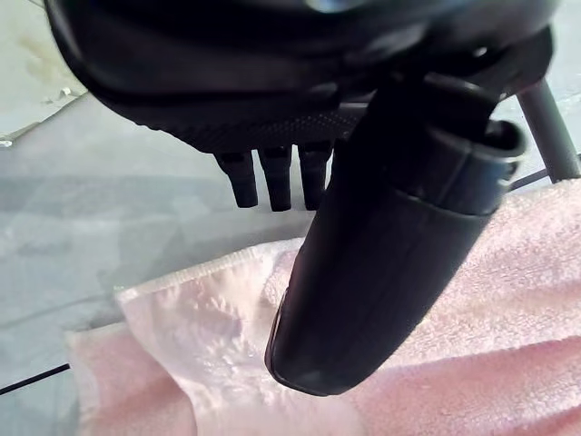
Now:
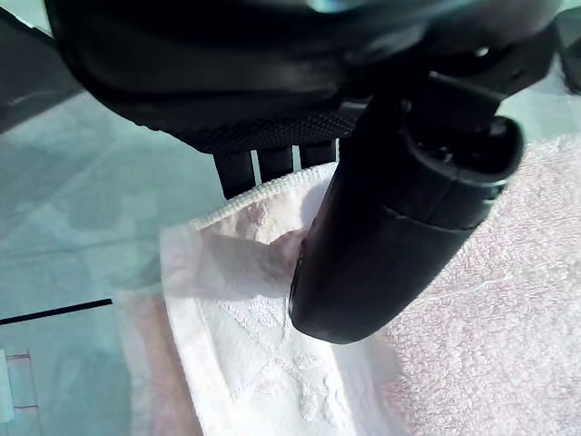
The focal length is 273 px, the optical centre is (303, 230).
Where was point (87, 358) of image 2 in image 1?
[44, 416]
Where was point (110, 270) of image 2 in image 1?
[41, 328]
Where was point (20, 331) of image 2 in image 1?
out of view
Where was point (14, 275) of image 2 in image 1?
out of view
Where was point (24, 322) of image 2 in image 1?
out of view
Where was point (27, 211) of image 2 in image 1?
out of view
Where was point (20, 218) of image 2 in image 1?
out of view
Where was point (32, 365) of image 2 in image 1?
out of view
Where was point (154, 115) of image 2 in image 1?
on the gripper
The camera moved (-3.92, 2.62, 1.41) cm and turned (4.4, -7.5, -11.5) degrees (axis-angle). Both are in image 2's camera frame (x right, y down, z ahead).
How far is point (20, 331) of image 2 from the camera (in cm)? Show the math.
Match in image 1: out of view, so can't triangulate
Estimated depth: about 30.5 cm
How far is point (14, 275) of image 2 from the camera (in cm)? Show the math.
Match in image 1: out of view, so can't triangulate
Estimated depth: about 31.3 cm
